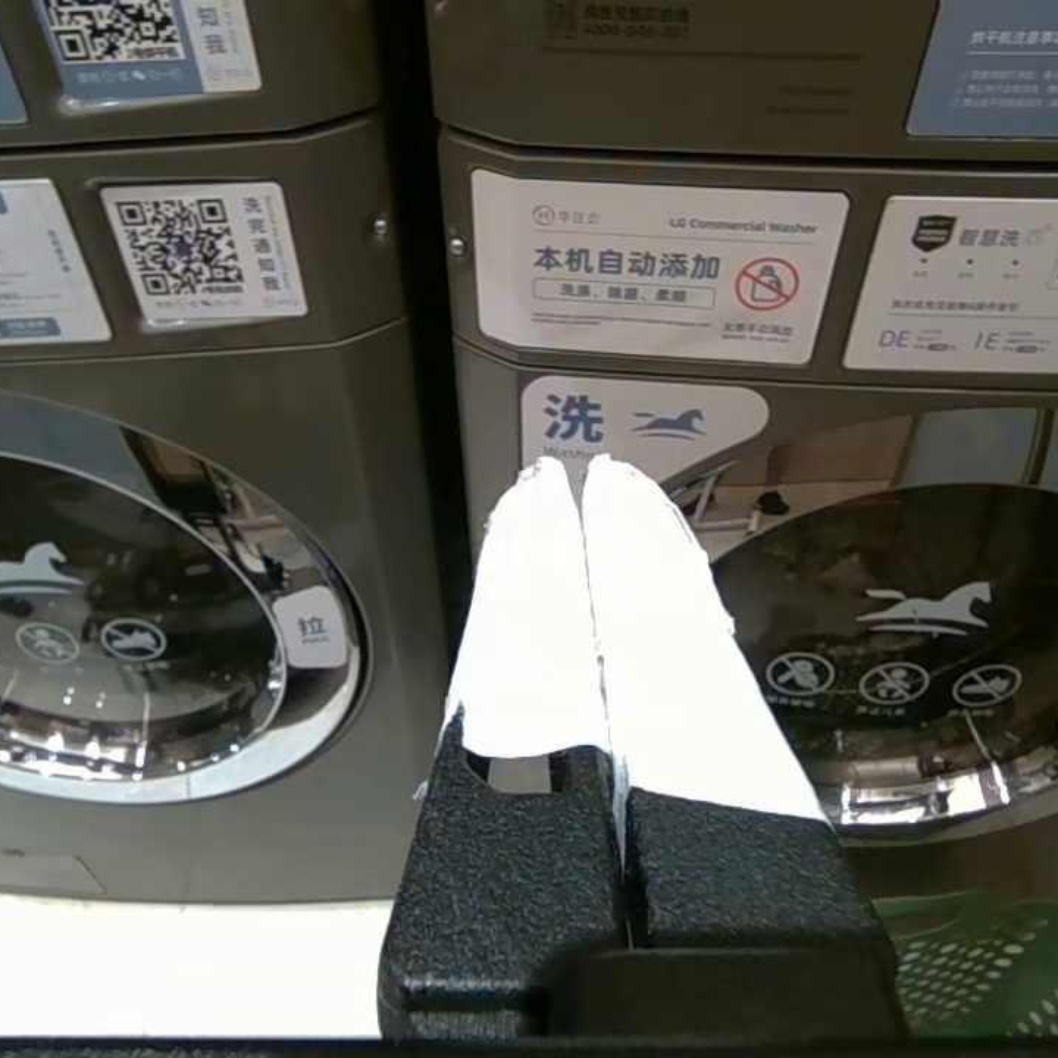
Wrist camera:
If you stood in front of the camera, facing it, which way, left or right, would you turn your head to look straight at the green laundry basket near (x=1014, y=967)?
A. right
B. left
B.
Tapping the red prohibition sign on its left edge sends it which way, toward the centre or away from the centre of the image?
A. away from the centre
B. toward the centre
A.
